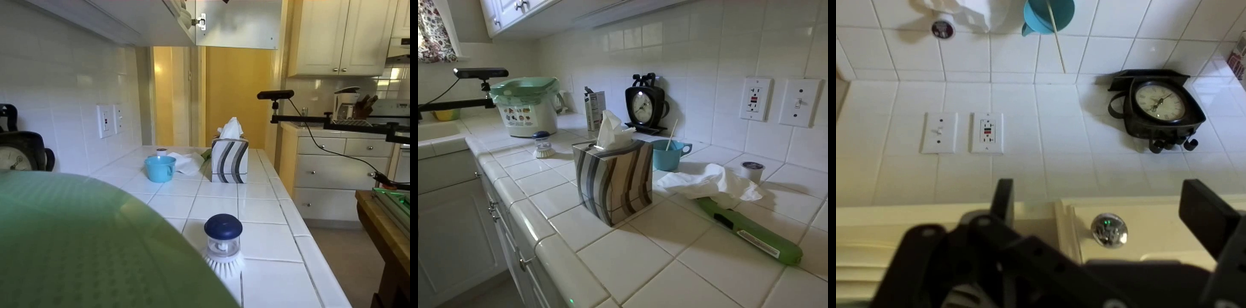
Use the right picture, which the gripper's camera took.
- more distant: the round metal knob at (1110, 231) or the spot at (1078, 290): the round metal knob at (1110, 231)
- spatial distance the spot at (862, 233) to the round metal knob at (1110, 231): 220 millimeters
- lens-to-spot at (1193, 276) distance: 90 millimeters
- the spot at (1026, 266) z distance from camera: 85 millimeters
